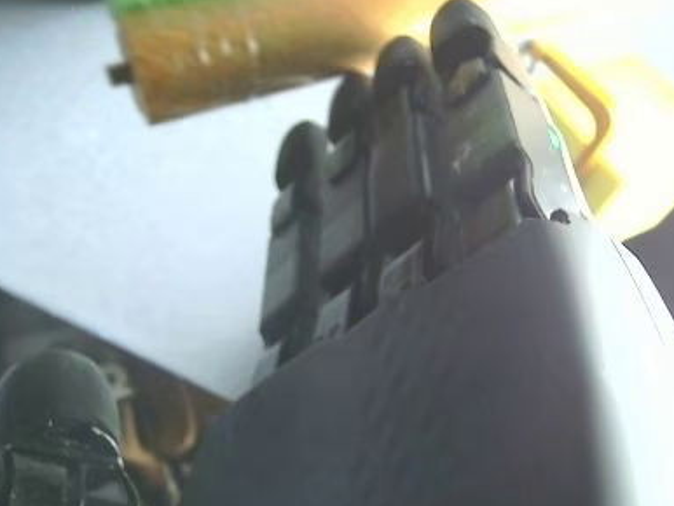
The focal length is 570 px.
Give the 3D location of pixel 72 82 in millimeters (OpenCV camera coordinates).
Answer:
(-96, -62, 205)

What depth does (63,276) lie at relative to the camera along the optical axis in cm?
29.8

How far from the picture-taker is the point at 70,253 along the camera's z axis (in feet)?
0.94

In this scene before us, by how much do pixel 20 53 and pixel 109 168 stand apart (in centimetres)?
6.8

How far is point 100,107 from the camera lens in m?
0.22

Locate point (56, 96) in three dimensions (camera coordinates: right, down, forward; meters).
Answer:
(-0.102, -0.057, 0.207)

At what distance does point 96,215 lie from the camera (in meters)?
0.27

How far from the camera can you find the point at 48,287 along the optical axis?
0.30 meters

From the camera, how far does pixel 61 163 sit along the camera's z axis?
23.6 centimetres

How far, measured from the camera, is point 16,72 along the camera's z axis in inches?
7.61

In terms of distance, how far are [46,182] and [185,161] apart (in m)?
0.06

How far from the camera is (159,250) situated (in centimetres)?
31.3

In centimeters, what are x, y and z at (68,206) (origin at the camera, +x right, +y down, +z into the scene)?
(-12.1, -2.1, 25.8)

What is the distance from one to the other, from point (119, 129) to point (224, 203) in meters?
0.08

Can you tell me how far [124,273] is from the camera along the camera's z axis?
0.32m
